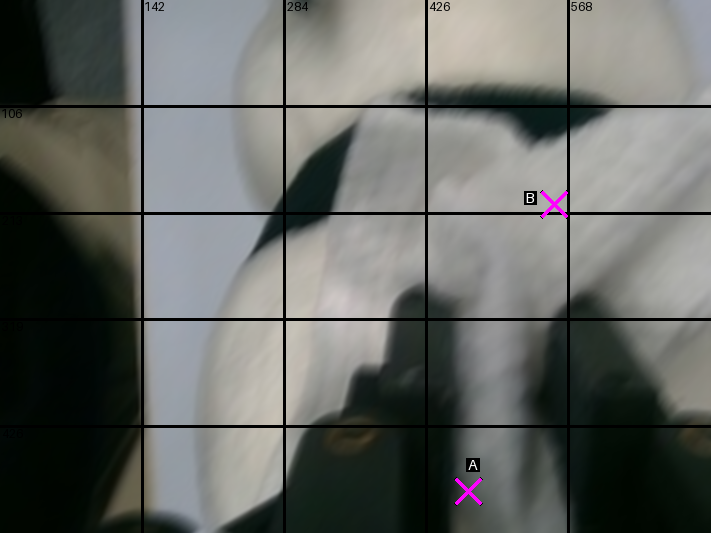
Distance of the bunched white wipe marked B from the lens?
9.3 cm
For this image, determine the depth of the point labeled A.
8.3 cm
